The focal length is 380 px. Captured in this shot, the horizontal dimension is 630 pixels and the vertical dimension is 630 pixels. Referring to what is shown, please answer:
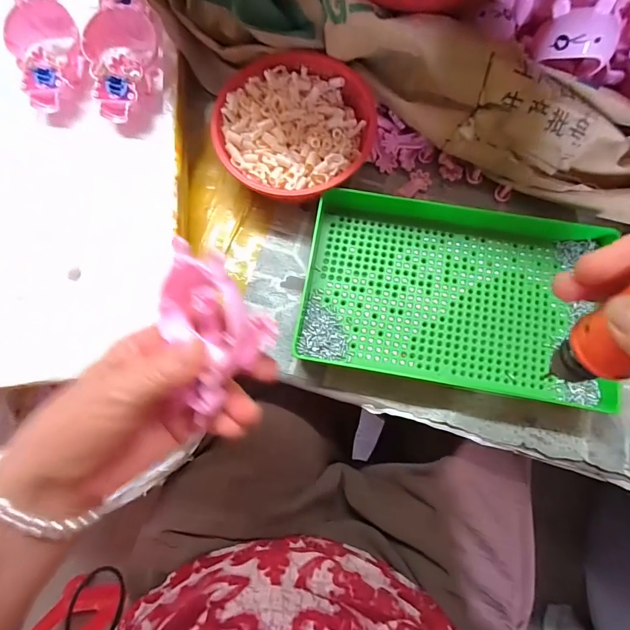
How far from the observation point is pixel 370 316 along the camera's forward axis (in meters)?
0.32

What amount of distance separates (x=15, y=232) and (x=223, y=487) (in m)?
0.36

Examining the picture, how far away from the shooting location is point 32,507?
194 mm

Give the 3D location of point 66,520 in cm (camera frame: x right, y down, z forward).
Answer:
(-13.8, 11.4, 20.9)

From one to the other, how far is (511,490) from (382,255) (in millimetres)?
244

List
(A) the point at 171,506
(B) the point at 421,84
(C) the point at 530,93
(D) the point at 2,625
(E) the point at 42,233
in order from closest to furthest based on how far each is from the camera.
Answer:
(D) the point at 2,625
(C) the point at 530,93
(B) the point at 421,84
(A) the point at 171,506
(E) the point at 42,233

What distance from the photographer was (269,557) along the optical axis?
316 millimetres

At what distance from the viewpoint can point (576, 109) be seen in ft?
0.95

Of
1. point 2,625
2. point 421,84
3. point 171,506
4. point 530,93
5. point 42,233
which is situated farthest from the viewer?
point 42,233

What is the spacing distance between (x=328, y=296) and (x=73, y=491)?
0.22 m

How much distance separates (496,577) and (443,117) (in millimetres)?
409

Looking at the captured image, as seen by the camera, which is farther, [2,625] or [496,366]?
[496,366]

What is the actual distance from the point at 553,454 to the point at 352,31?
37.5 centimetres

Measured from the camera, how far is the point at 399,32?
0.923ft

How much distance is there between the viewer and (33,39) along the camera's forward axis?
337mm

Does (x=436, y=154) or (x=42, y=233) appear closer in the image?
(x=436, y=154)

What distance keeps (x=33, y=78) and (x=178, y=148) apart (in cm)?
13.4

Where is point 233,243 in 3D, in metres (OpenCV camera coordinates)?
(-0.075, -0.065, 0.345)

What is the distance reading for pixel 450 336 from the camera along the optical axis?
0.31 m

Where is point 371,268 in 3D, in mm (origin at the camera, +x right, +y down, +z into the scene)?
(49, -40, 329)

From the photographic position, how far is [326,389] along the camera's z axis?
319 mm

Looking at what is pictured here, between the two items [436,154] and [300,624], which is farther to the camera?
[436,154]

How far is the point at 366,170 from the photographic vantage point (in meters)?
0.36
